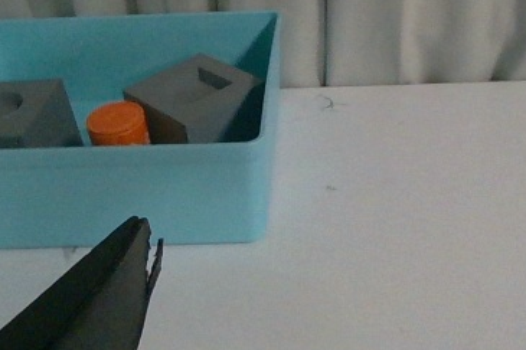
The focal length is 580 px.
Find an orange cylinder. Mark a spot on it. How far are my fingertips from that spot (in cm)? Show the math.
Where the fingertips would meet: at (357, 222), depth ≈ 10.0 cm
Orange cylinder: at (117, 123), depth ≈ 45.3 cm
Ahead = object depth - fingertip depth = 45.3 - 10.0 = 35.3 cm
Right of the fingertips ≈ -16.2 cm
Down from the fingertips ≈ 0.1 cm
Total distance = √(ahead² + right² + down²) = √(35.3² + (-16.2)² + 0.1²) = 38.8 cm
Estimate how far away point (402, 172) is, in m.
0.523
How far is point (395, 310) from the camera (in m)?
0.396
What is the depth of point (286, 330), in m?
0.384
